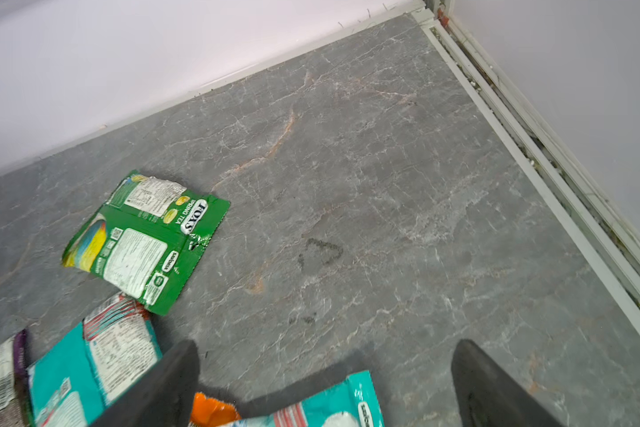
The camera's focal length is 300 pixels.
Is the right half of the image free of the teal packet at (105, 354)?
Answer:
yes
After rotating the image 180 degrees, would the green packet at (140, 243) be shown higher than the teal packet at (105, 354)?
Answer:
no
